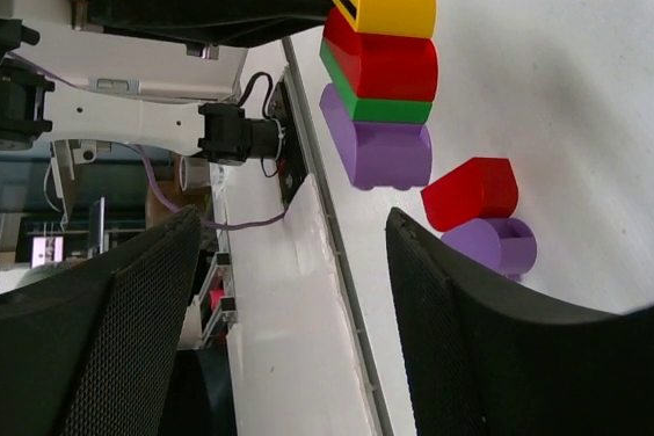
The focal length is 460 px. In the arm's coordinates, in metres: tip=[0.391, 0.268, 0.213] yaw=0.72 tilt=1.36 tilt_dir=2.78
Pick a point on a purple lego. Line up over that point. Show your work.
Purple lego: pixel (383, 154)
Where the gripper would land: (652, 224)
Gap right in the picture: about -0.002 m
Gap up in the picture: about 0.023 m
Picture right, in the arm's axes = (cos(yaw), sin(yaw)) = (cos(0.72), sin(0.72)) = (0.752, 0.659)
Picture up, in the arm's axes = (-sin(yaw), cos(yaw)) = (-0.659, 0.752)
Move = gap right * picture right + gap up * picture up = -0.002 * (0.752, 0.659) + 0.023 * (-0.659, 0.752) = (-0.017, 0.016) m
Goal = tip + move = (0.391, 0.268) + (-0.017, 0.016) = (0.374, 0.284) m
Length of the move = sqrt((-0.017)^2 + 0.016^2) = 0.023 m
Lined up before the move (within 0.02 m)? 0.023 >= 0.02, so no
